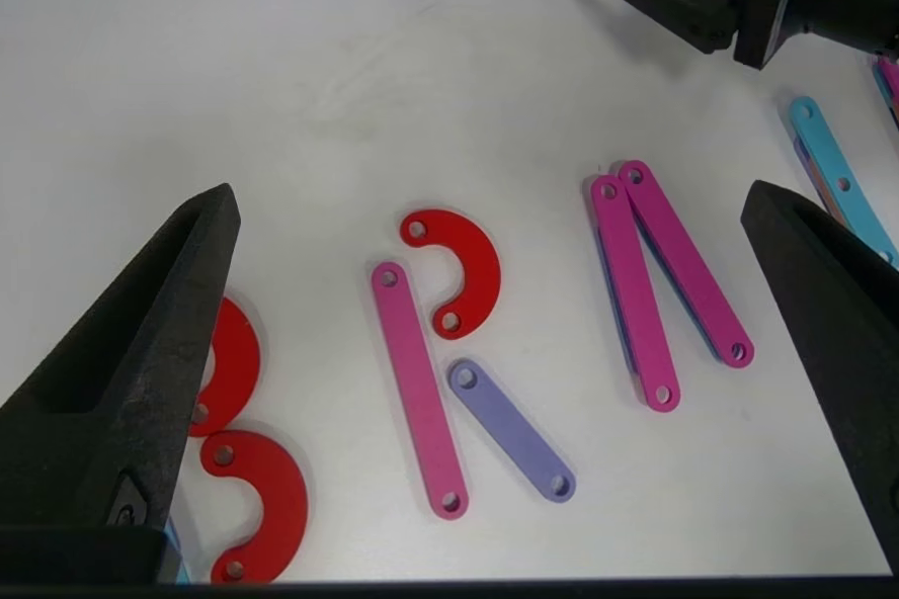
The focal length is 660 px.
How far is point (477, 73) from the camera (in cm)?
37.1
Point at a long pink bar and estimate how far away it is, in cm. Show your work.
Position in the image: (687, 268)
Edges: (627, 162), (744, 366)
Size in the image = sqrt((744 - 627)^2 + (366 - 162)^2) = 235 px
Actual size ≈ 13.0 cm
Distance from the camera = focal length * actual size / size in the image = 660 * 13.0 / 235 = 36.5 cm
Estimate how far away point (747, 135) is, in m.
0.401
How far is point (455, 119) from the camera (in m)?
0.362
